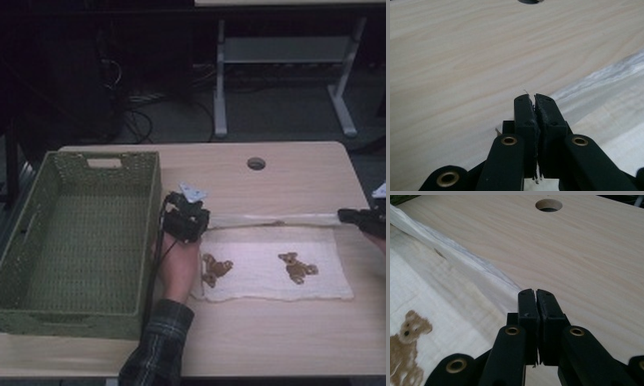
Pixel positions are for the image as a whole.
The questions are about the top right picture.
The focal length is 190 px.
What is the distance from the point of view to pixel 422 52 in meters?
0.23

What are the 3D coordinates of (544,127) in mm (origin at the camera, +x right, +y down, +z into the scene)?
(12, 13, 81)

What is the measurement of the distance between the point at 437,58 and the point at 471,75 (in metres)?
0.05

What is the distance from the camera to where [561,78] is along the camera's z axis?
21.5cm

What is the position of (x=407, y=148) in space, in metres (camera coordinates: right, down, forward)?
(-0.096, 0.046, 0.165)

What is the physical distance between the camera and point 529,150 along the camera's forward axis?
0.265 feet

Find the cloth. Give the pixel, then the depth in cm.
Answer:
[637,107], 19.5 cm

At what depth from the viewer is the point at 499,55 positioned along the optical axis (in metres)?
0.23

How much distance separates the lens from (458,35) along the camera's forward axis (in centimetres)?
25.1

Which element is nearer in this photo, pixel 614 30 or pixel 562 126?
pixel 562 126

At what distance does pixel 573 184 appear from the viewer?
6.8 cm

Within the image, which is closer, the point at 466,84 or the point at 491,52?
the point at 466,84

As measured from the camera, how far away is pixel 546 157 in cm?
8.0

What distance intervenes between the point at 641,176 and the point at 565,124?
0.03 meters

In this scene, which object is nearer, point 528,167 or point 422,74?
point 528,167

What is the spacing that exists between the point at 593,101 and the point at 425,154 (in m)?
0.17

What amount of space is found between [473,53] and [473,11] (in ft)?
0.29

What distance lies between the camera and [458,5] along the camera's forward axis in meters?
0.29
